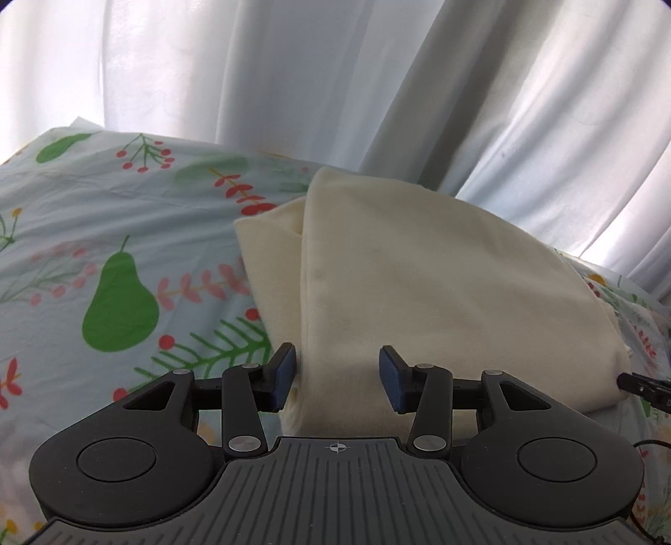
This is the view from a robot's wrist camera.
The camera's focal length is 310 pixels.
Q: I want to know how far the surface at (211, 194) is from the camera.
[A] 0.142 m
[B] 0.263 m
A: [B]
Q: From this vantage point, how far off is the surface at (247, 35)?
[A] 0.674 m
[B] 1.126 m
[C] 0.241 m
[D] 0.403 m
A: [C]
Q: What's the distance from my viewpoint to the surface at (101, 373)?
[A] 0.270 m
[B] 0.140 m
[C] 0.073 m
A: [B]
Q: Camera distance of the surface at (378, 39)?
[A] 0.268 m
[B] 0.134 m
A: [A]
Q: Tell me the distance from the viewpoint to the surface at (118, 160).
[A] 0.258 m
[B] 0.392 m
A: [A]
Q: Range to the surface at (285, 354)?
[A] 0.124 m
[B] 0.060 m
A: [A]
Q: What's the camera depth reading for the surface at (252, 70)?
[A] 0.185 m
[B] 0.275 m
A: [B]
